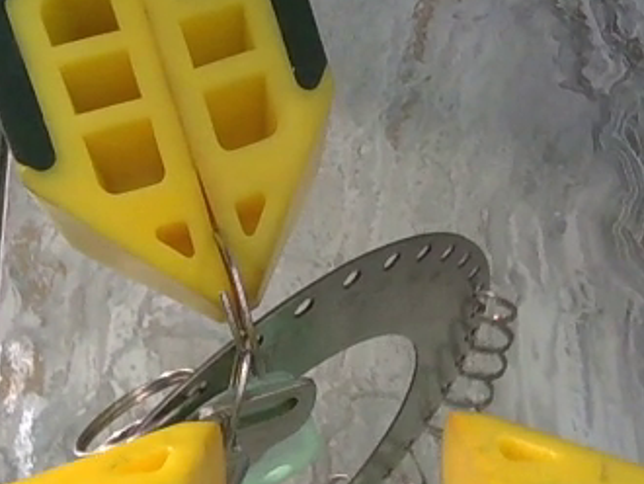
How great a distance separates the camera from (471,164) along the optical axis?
32.9 cm

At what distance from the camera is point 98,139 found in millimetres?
115

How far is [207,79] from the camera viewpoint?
0.12 m

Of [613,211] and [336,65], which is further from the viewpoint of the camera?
[336,65]

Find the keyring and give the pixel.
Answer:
[426, 307]

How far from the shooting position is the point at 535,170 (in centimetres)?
32.8

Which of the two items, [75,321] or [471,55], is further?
[471,55]

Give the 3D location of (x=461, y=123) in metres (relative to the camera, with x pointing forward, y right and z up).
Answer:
(0.340, 0.063, 0.053)

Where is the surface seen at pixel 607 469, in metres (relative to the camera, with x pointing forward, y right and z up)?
(0.078, 0.028, -0.022)

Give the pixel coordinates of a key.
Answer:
(291, 418)

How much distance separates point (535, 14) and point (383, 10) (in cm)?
7.8

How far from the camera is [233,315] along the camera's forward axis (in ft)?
0.40

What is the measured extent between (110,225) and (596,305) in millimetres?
229

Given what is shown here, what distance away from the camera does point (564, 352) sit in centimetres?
28.7

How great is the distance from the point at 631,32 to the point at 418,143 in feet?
0.44

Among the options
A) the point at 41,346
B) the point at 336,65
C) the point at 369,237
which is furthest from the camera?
the point at 336,65

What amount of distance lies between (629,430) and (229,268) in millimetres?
205

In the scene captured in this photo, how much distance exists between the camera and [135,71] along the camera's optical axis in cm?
11.5

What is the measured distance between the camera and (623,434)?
272 mm
